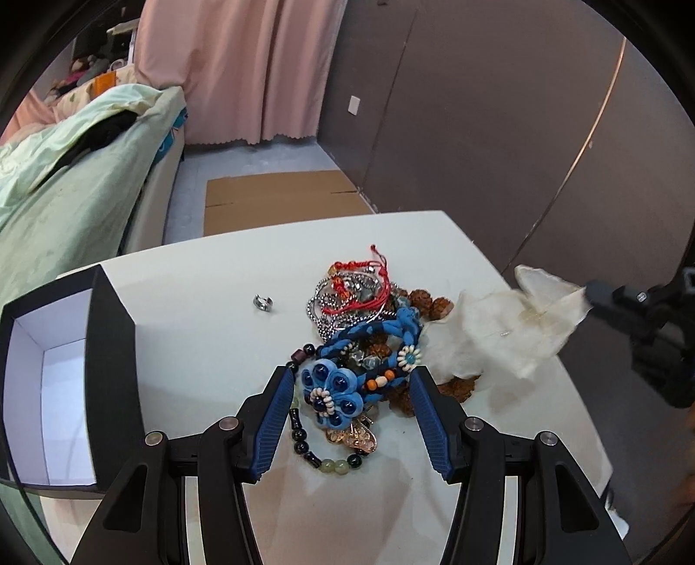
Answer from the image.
(1) Let me know whether the spot at pixel column 306, row 154 is farther from the camera than 60cm.
Solution: yes
(2) Estimate the distance from the camera to the spot at pixel column 511, row 105. Answer in a sentence.
Solution: By my estimate, the spot at pixel column 511, row 105 is 40.8cm from the camera.
(3) What's the z-distance of the spot at pixel column 438, row 311 from the camera? Answer in a sentence.
Solution: The spot at pixel column 438, row 311 lies at roughly 18.1cm from the camera.
(4) At what distance from the camera does the spot at pixel column 533, row 139 appear? Answer in a sentence.
Solution: Measured from the camera, the spot at pixel column 533, row 139 is 39.7cm away.
(5) The spot at pixel column 276, row 197 — depth? Answer in a sentence.
Solution: By my estimate, the spot at pixel column 276, row 197 is 98.6cm from the camera.
